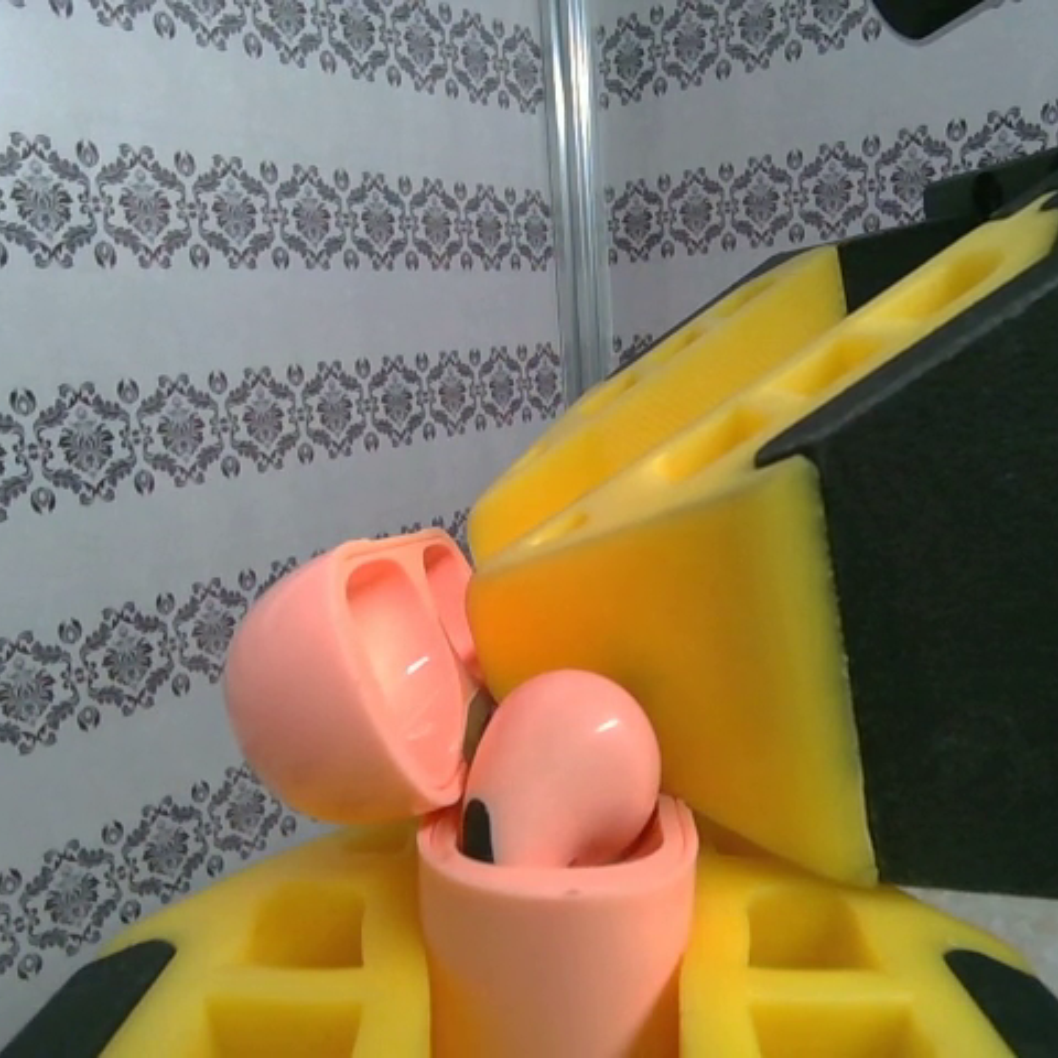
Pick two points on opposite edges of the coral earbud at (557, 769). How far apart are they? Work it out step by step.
Actual size ~ 1.5 cm
Opposite edges: (472, 769), (660, 769)
Apparent size = 660 - 472 = 188 px
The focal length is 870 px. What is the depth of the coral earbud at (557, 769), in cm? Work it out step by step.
Distance = focal length * actual size / apparent size = 870 * 1.5 / 188 = 6.9 cm
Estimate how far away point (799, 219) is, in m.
0.683
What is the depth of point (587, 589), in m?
0.072
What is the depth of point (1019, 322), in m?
0.057
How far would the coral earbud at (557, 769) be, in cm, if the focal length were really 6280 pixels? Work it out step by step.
Distance = focal length * actual size / apparent size = 6280 * 1.5 / 188 = 50.1 cm
